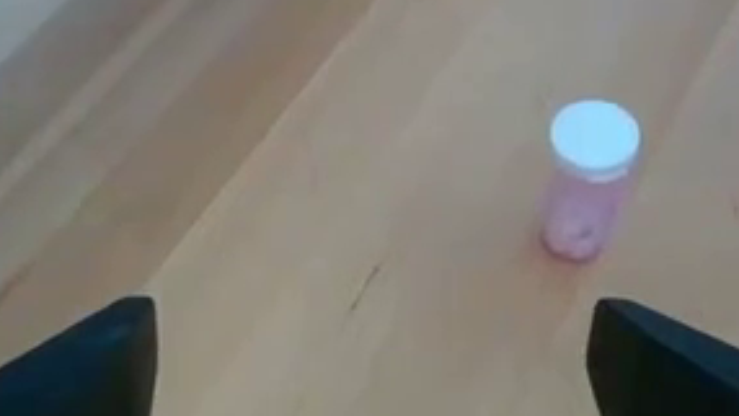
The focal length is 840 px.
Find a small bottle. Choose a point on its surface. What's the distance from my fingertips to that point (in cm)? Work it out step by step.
Where the fingertips would meet: pixel (371, 350), depth ≈ 11.0 cm
Small bottle: pixel (593, 130), depth ≈ 25.6 cm
Ahead = object depth - fingertip depth = 25.6 - 11.0 = 14.6 cm
Right of the fingertips ≈ 8.2 cm
Down from the fingertips ≈ -4.2 cm
Distance = sqrt(ahead^2 + right^2 + down^2) = sqrt(14.6^2 + 8.2^2 + (-4.2)^2) = 17.3 cm
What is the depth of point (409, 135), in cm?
34.2
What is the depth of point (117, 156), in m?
0.360
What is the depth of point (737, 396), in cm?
7.7
